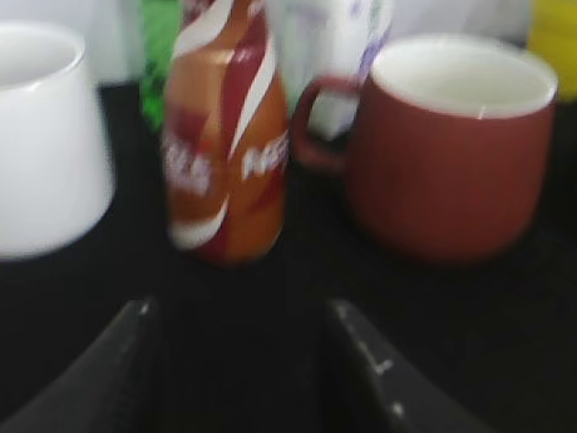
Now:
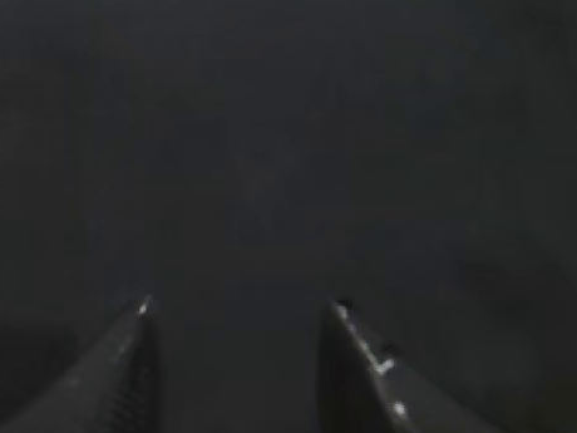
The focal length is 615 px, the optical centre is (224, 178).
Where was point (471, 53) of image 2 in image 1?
out of view
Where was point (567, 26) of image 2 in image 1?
out of view
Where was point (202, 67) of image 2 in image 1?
out of view
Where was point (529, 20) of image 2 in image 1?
out of view
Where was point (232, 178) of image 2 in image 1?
out of view
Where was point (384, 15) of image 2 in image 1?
out of view
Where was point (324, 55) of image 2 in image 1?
out of view
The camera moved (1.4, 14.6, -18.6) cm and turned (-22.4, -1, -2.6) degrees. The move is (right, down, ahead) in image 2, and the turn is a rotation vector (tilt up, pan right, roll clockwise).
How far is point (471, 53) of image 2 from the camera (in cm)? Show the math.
Same point in image 1: out of view, so can't triangulate
Estimated depth ≈ 37.8 cm
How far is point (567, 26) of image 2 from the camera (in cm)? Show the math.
Same point in image 1: out of view, so can't triangulate
Estimated depth ≈ 39.2 cm
